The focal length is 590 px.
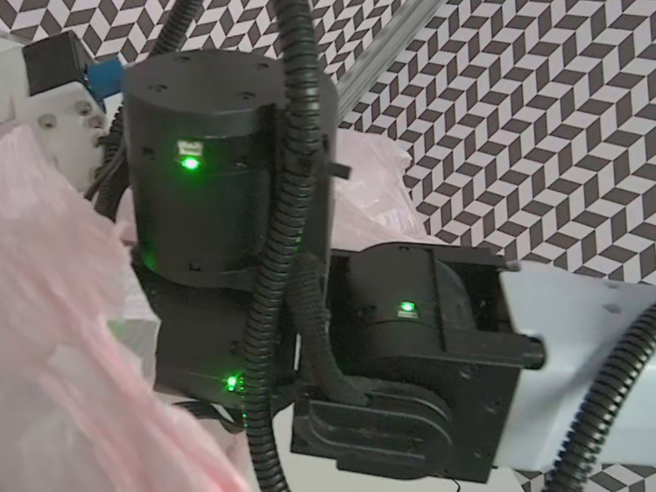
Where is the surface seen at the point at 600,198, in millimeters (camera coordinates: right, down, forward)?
(321, -54, 769)

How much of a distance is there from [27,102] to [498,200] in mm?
689

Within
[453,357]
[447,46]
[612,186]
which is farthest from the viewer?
[447,46]

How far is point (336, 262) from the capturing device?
0.245 m

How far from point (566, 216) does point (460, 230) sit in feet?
0.446

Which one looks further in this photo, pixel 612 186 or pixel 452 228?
pixel 452 228

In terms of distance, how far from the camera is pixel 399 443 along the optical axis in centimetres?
21.6

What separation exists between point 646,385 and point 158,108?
0.591 ft

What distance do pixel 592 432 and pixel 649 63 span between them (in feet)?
2.152

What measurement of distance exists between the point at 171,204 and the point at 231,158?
2.6 cm

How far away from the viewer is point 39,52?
258 millimetres

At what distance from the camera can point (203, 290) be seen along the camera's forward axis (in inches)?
8.19

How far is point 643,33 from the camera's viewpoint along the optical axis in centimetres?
74.0

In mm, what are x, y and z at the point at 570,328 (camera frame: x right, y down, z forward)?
(84, 28, 225)

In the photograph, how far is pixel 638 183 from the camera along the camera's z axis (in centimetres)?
74.6

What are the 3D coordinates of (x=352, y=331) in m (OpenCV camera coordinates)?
(0.008, 0.030, 0.222)

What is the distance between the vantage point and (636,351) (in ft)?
0.679

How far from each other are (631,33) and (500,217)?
247 millimetres

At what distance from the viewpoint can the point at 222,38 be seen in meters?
0.739

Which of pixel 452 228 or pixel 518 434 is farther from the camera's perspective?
pixel 452 228

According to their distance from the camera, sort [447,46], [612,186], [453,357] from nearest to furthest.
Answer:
[453,357] < [612,186] < [447,46]

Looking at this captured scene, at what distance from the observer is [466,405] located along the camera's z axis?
21.5 cm
